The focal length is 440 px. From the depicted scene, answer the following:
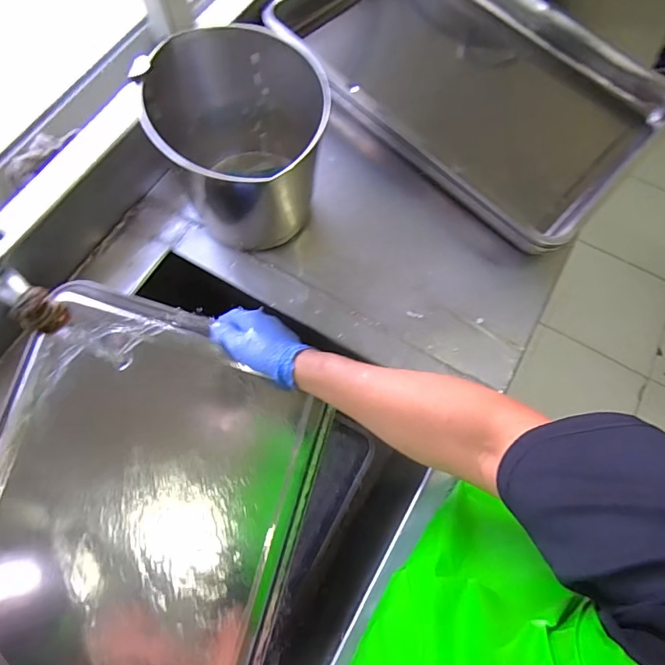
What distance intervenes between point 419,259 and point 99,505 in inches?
20.23

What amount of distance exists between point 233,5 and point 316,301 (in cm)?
46.6

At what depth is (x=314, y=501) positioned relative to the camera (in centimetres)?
86.3

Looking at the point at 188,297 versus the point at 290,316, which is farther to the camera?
the point at 188,297

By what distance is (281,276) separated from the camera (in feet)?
2.075

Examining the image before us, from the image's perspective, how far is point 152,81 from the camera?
484mm

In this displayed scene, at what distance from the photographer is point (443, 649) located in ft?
0.896

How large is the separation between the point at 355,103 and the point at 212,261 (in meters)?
0.319

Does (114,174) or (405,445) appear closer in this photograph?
(405,445)

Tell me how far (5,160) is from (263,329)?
1.380 ft

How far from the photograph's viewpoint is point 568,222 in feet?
2.027

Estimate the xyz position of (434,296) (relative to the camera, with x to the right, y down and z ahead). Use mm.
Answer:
(146, -52, 625)

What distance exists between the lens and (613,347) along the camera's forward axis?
59.42 inches

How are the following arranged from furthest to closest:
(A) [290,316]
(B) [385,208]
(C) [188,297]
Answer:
(C) [188,297]
(B) [385,208]
(A) [290,316]

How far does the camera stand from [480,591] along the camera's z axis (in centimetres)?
32.6

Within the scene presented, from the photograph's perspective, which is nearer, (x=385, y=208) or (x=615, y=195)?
(x=385, y=208)

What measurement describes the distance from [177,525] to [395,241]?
47.5 centimetres

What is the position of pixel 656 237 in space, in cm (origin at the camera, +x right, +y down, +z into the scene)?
(121.2, -35.4, 164.0)

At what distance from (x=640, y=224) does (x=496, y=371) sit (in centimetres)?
148.2

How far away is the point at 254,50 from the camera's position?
1.763ft

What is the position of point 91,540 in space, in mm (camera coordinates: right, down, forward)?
(-268, 232, 488)

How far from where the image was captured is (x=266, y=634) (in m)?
0.559

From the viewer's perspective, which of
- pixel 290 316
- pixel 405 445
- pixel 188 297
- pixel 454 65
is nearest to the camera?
pixel 405 445
